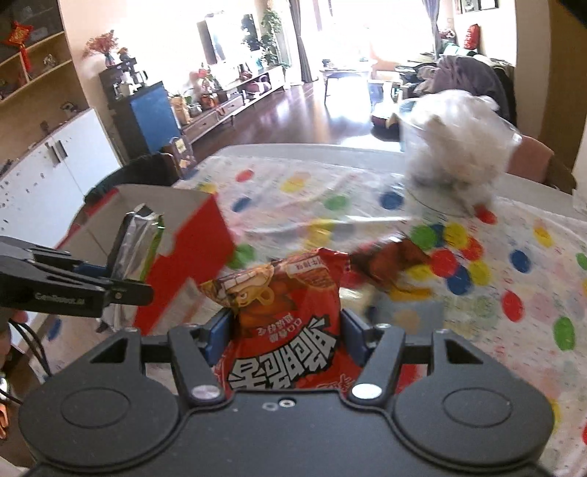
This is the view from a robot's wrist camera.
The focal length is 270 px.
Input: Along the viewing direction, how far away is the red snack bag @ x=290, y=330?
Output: Depth: 0.125 m.
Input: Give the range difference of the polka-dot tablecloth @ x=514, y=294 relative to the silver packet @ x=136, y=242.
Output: 0.075 m farther.
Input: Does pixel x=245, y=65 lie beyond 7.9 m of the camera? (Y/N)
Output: N
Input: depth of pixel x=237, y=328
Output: I'd say 0.126 m.
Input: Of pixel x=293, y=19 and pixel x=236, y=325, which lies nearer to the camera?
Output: Pixel x=236, y=325 is the nearer one.
